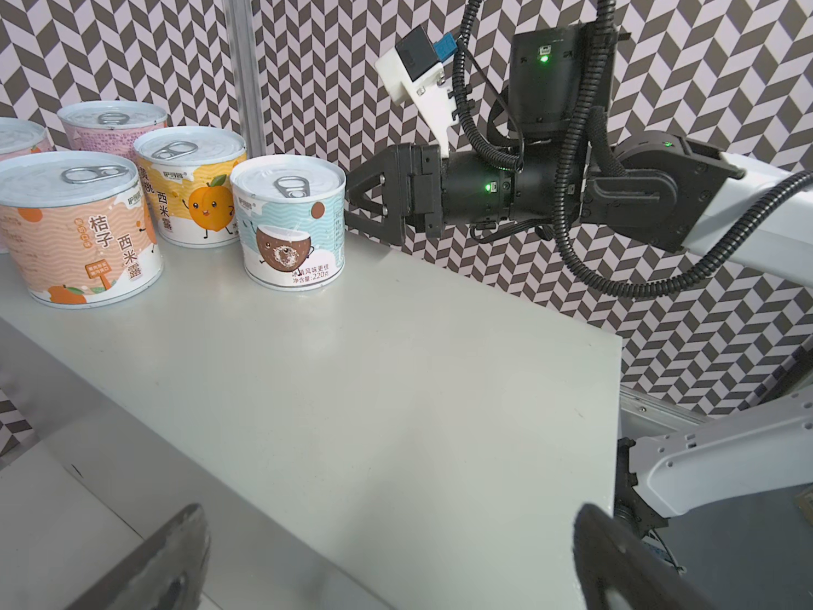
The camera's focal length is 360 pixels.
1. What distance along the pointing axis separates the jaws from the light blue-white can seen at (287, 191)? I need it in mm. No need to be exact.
177 mm
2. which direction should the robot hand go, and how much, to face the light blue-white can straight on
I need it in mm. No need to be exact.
Left: 58 mm, up: 48 mm
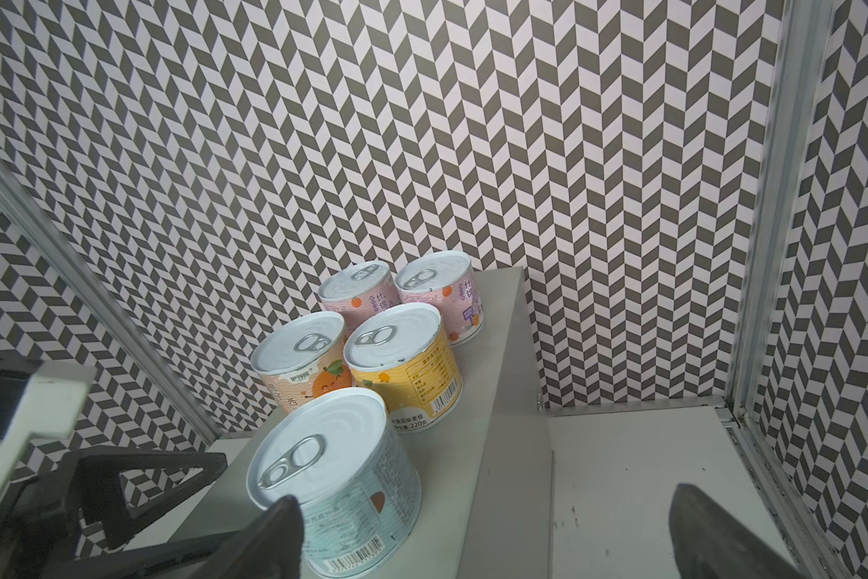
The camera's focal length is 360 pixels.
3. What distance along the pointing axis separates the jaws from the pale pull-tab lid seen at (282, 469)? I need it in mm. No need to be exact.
69 mm
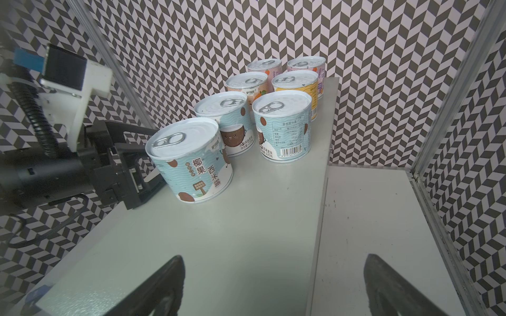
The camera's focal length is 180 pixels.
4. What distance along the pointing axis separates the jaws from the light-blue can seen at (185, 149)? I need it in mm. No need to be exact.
102 mm
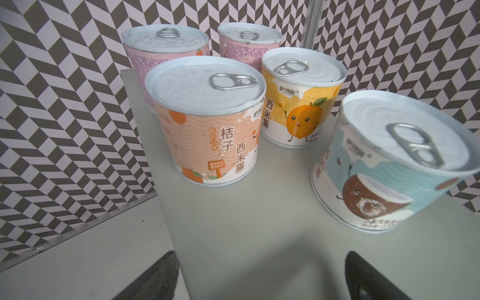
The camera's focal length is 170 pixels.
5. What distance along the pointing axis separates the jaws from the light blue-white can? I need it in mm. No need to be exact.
17 mm
